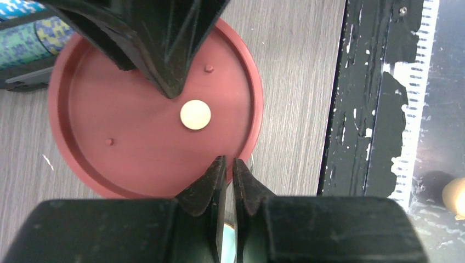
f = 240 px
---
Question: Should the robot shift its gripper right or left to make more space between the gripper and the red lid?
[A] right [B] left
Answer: A

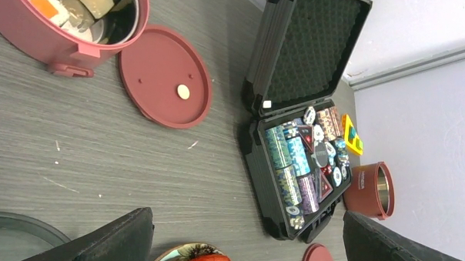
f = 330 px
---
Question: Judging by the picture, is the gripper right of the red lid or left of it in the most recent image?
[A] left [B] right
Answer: B

